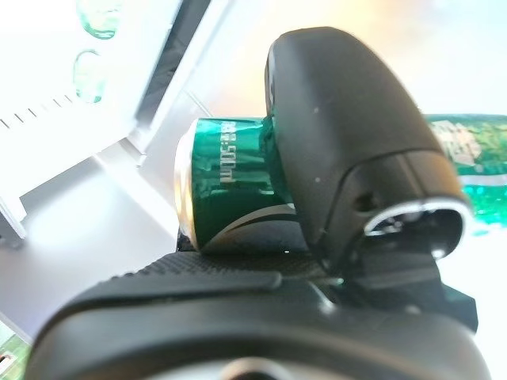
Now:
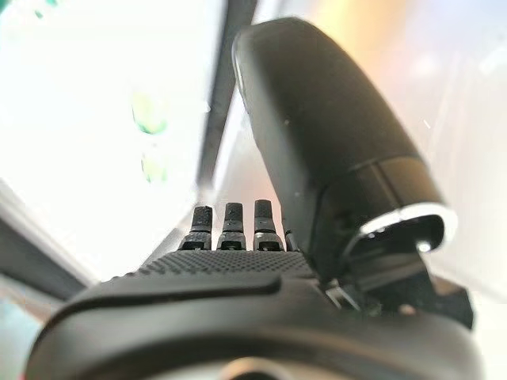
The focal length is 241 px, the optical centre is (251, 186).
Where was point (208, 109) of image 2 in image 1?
[169, 25]
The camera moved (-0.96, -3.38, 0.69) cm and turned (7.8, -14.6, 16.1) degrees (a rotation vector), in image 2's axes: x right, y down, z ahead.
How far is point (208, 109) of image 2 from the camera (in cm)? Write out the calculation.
Same point in image 1: (169, 25)
Lens distortion: small
Without the rotation = (169, 25) rotated by (-7.8, 14.6, -16.1) degrees = (205, 94)
Parallax in y = 94 - 109 = -15 px
Pixels from centre = 94 - 186 = -92 px
Depth = (focal length × move down - pixels from centre × move ahead) / parallax = (241 × (-3.38) - (-92) × 0.69) / (-15) = (-814.58 - (-63.48)) / (-15) = -751.1 / (-15) = 50.1 cm
